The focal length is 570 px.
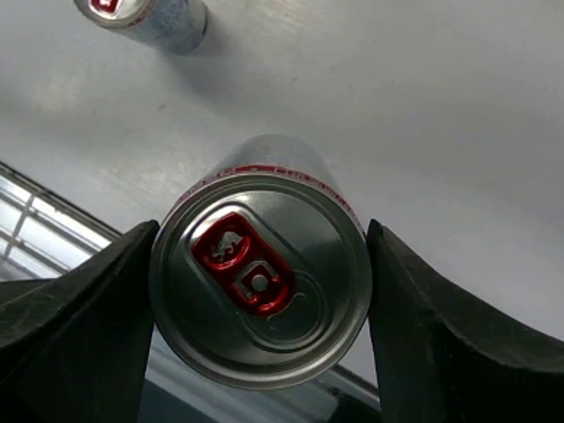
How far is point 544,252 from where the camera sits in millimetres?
444

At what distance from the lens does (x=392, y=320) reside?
0.355ft

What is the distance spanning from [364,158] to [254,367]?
33.4 cm

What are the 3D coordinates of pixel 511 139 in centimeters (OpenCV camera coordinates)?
(17.6, -5.5, 43.4)

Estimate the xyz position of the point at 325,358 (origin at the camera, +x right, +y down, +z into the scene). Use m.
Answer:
(0.010, 0.032, 0.129)

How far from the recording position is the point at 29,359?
0.074m

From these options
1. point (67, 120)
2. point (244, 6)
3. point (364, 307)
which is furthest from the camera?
point (67, 120)

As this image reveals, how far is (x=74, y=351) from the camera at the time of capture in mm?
90

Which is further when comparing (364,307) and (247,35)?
(247,35)

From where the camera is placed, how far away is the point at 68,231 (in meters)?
0.483

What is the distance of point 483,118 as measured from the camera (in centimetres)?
43.4

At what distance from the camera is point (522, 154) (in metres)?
0.435

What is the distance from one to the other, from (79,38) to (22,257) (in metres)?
0.192

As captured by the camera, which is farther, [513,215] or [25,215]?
[25,215]

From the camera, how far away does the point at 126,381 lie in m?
0.118

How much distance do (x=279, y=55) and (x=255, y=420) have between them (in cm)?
30.2

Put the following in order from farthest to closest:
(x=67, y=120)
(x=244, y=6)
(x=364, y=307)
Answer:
(x=67, y=120), (x=244, y=6), (x=364, y=307)

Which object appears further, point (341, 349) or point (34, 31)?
point (34, 31)

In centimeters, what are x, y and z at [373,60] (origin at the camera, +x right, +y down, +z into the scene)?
(7.1, -11.8, 43.6)

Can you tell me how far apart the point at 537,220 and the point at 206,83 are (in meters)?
0.281

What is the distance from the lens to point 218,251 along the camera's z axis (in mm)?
130

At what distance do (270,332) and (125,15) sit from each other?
0.253m

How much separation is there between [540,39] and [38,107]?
0.406m
